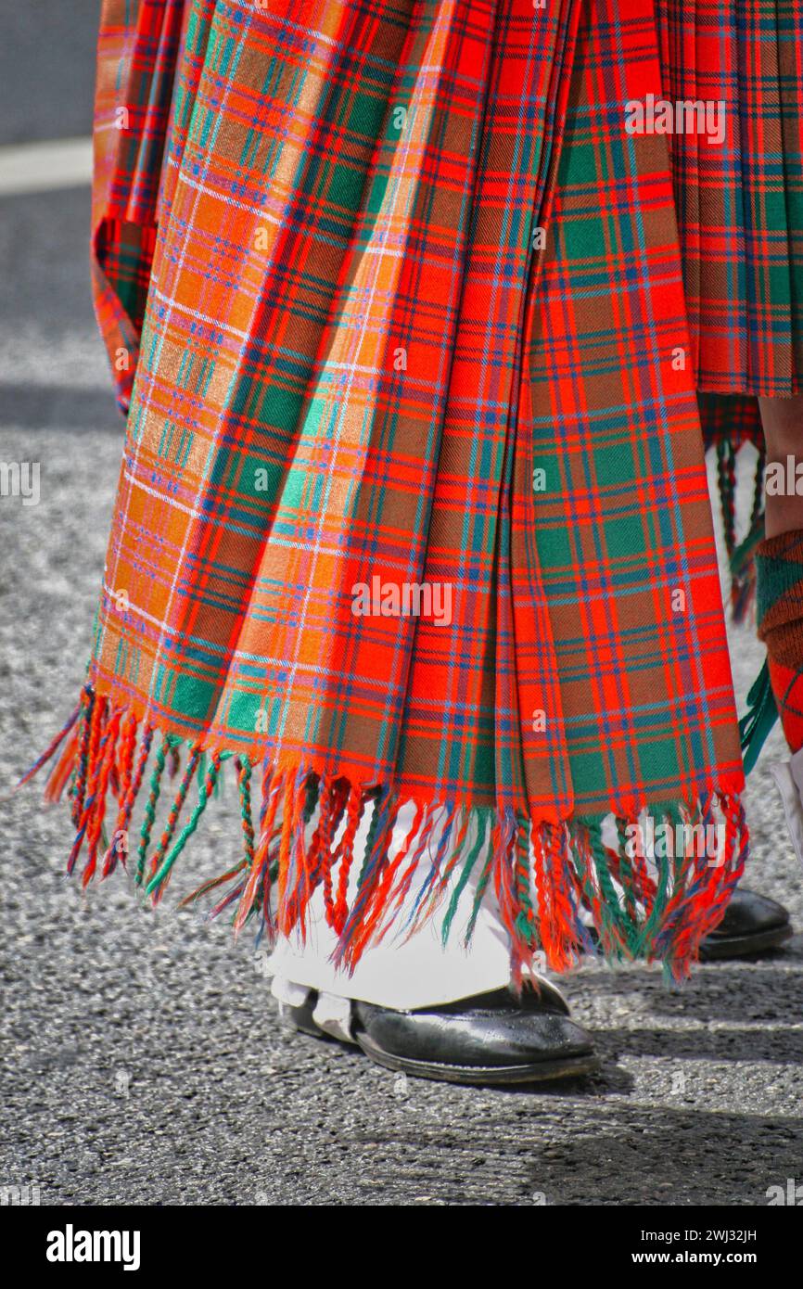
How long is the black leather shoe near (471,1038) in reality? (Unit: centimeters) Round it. about 27 cm
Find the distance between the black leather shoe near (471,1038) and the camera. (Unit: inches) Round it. about 81 in
